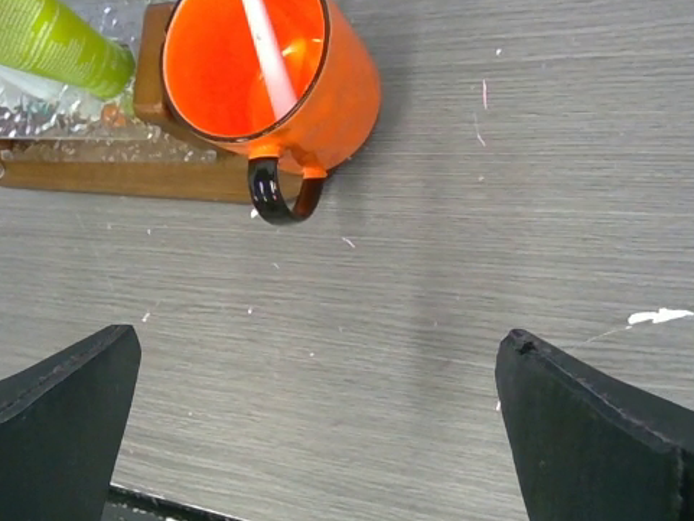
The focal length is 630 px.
Measured in 3D, the distance from the point at 325,482 to the point at 312,218 is 0.157 meters.
Seen from the camera, the point at 136,401 lies at a depth of 0.413 meters.
The z-distance from the camera to the point at 540,184 is 0.340 meters.
The point at 136,401 and the point at 525,98 sit about 0.309 meters from each other.
In this image, the depth of the point at 312,218 is roughly 0.382 meters.
The distance from the camera to the point at 325,482 is 0.364 meters.
The estimated depth of the point at 466,6 from the camera is 0.363 meters.
The estimated depth of the point at 381,319 from the camera is 0.362 meters.
